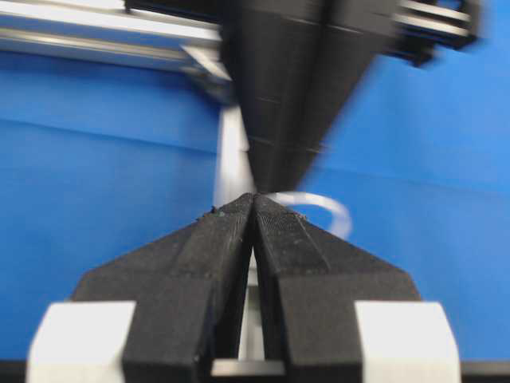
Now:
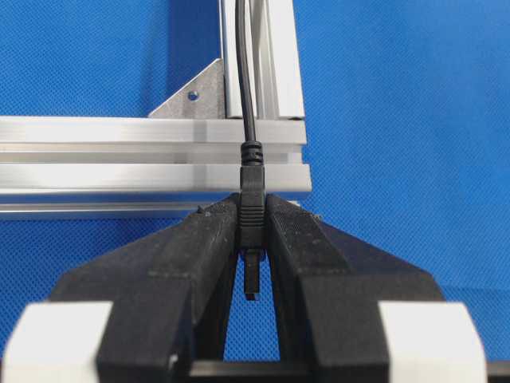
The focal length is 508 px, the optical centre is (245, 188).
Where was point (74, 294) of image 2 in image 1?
on the gripper
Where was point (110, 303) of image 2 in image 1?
on the gripper
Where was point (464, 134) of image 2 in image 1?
out of view
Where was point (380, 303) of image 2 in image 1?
on the gripper
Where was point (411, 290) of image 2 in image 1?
on the gripper
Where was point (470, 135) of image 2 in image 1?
out of view
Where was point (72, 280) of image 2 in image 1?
on the gripper
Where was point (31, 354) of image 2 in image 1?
on the gripper
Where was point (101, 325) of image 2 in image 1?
on the gripper
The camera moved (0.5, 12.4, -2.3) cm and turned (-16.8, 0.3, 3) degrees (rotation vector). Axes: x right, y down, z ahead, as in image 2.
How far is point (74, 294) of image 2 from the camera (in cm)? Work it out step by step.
Same point in image 1: it moves with the camera, so can't triangulate
Estimated depth ≈ 7.1 cm
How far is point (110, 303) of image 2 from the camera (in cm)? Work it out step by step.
Same point in image 1: it moves with the camera, so can't triangulate
Estimated depth ≈ 6.9 cm
